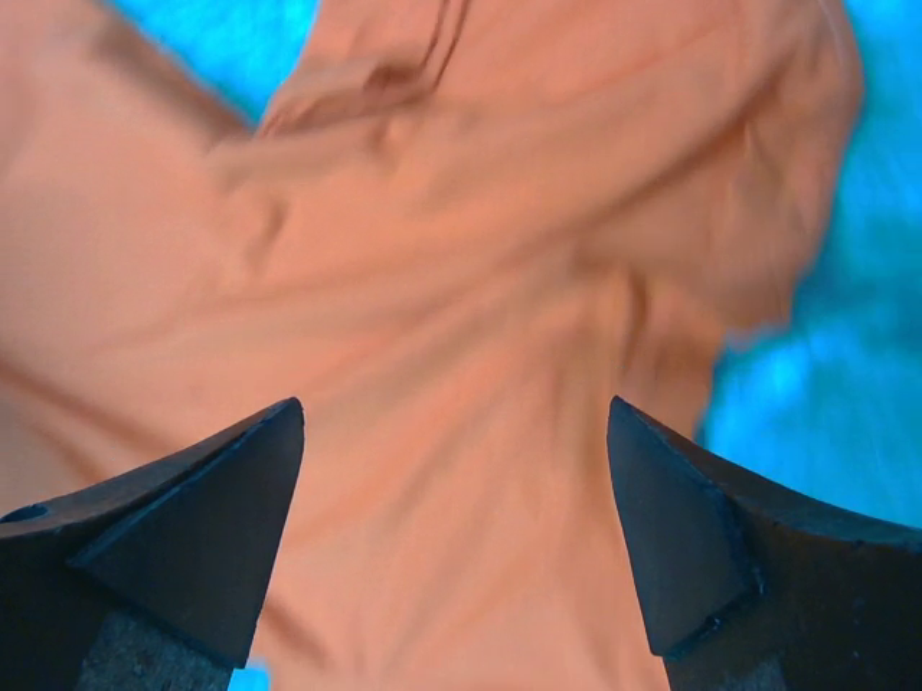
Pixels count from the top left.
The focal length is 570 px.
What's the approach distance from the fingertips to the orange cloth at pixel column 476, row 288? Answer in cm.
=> The orange cloth at pixel column 476, row 288 is 8.3 cm ahead.
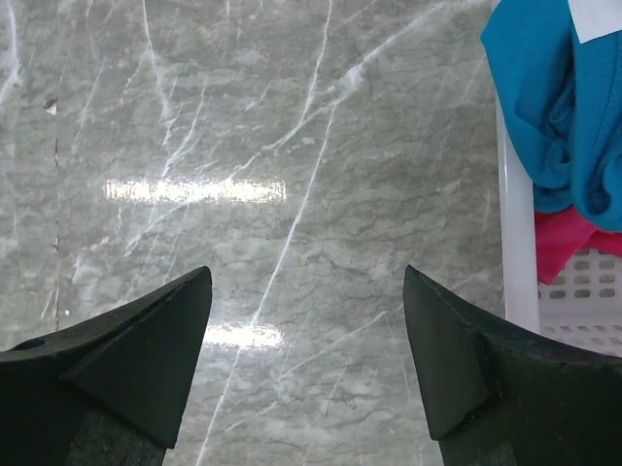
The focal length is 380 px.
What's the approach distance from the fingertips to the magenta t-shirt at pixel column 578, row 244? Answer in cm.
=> The magenta t-shirt at pixel column 578, row 244 is 3.1 cm ahead.
